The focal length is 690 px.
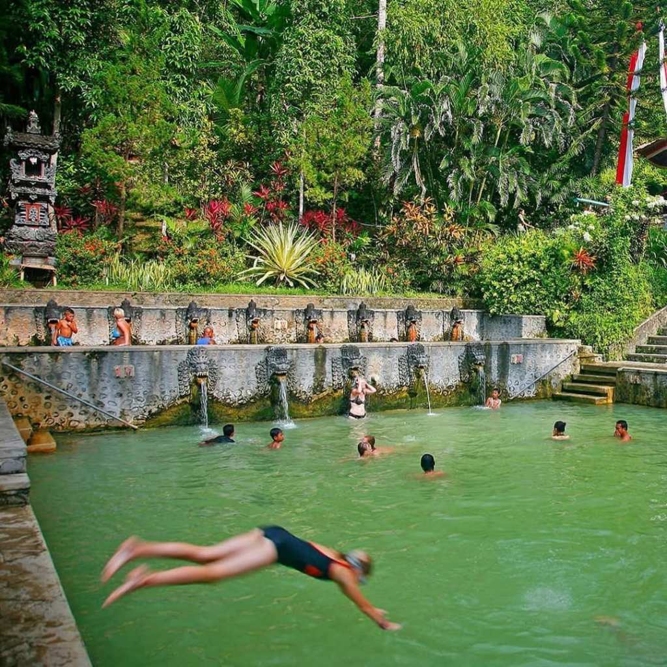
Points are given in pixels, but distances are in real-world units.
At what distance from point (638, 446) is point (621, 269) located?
7939 millimetres

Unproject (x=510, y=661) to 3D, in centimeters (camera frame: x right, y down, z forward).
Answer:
(113, 210, 444)

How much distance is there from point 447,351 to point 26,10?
14.9 m

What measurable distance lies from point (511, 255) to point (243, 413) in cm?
946

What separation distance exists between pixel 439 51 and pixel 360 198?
569cm

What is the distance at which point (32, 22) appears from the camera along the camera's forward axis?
62.1ft

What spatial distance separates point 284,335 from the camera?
1591cm

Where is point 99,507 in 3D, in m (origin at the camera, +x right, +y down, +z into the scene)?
(-2.50, 1.86, 7.39)

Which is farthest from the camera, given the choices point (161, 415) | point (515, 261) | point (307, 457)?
point (515, 261)

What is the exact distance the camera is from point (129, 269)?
17234mm

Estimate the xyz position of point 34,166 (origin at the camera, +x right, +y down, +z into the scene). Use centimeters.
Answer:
(-711, -398, 1650)

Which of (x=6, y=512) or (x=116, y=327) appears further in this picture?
(x=116, y=327)

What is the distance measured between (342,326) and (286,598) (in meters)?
11.3

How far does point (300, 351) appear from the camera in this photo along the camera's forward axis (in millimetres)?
13055

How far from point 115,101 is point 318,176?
633cm

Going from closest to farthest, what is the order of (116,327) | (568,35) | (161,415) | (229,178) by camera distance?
(161,415) → (116,327) → (229,178) → (568,35)

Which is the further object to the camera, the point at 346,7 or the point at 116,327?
the point at 346,7

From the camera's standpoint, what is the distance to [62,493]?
7.80 meters

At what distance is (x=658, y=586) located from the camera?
18.2 ft

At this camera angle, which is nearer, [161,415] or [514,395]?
[161,415]

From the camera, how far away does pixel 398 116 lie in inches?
881

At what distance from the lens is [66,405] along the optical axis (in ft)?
35.9

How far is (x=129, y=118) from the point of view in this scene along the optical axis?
1822 centimetres
